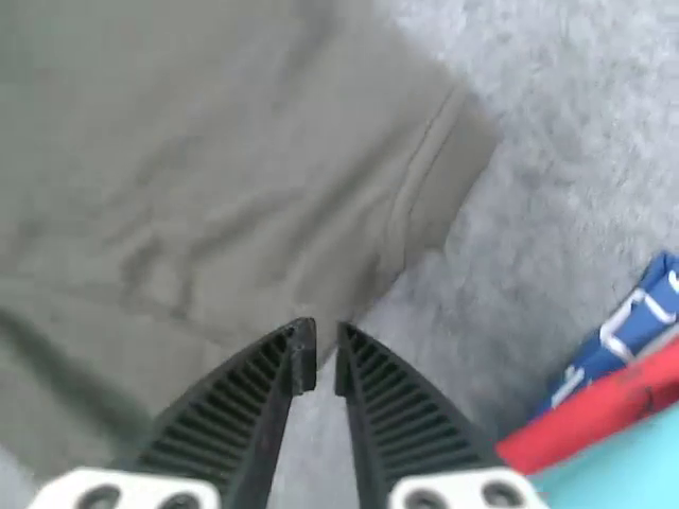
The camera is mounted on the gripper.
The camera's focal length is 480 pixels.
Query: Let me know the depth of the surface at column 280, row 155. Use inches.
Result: 7.4 in
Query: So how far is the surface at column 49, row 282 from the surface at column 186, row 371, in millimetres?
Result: 59 mm
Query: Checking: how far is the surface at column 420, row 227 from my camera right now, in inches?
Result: 7.9 in
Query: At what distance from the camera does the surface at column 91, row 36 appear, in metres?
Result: 0.169 m
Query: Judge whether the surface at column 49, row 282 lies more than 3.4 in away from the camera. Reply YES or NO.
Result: YES
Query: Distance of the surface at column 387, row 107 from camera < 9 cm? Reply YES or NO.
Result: NO
